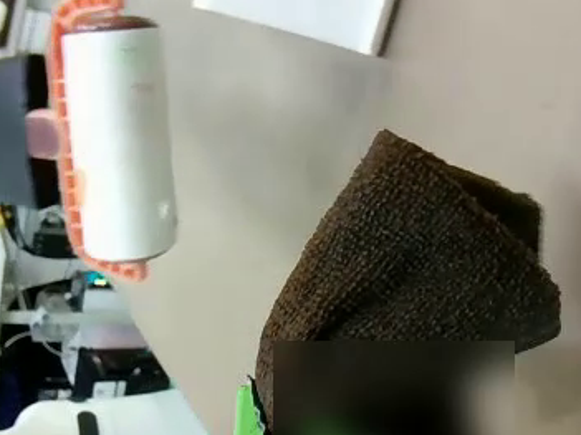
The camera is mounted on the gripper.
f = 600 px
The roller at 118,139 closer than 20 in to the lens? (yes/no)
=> yes
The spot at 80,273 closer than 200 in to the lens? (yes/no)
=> yes
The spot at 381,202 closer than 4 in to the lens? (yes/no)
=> no
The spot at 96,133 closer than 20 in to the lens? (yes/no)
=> yes
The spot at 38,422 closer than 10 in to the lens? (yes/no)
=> no
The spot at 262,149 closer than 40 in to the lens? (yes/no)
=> yes
